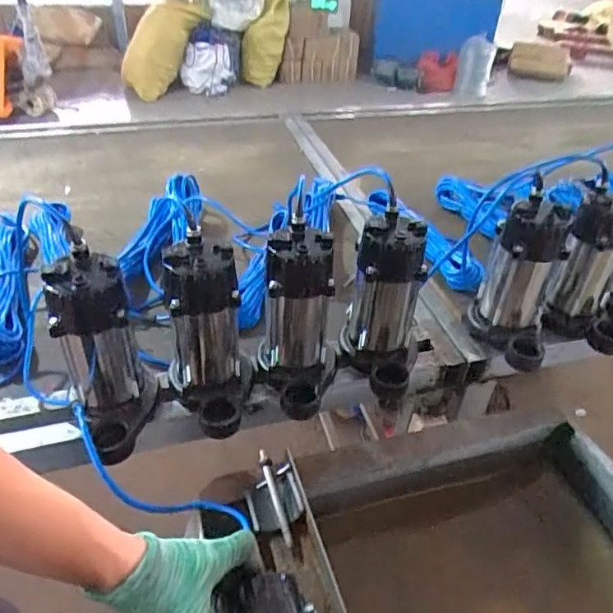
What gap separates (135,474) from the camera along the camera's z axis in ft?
2.899

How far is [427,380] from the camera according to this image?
0.902 meters

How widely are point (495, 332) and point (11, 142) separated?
1.389 metres

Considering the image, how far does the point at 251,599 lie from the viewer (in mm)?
511

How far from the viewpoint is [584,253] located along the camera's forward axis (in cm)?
86.0

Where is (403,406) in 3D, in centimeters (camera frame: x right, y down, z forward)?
(16.1, 16.5, 90.7)

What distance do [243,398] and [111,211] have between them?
2.246ft

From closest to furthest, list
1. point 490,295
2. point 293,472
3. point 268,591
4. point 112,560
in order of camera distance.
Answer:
point 112,560
point 268,591
point 293,472
point 490,295

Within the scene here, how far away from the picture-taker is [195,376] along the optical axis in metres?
0.775

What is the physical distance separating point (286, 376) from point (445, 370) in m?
0.278

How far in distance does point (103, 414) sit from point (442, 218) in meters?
0.951

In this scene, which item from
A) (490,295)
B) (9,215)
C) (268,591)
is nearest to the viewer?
(268,591)

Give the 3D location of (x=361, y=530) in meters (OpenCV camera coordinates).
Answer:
(0.084, 0.343, 0.841)

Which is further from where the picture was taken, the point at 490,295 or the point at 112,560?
the point at 490,295

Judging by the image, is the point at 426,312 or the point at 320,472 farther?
the point at 426,312

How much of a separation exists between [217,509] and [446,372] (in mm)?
443

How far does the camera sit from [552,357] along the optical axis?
0.978m

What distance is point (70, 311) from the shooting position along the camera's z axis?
636 millimetres

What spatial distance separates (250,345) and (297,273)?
0.952 ft

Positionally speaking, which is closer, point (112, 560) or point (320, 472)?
point (112, 560)

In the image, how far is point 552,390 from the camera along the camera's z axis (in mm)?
1771

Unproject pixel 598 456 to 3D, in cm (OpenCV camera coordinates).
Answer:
(42.0, 21.6, 78.9)

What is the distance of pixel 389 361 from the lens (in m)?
0.836
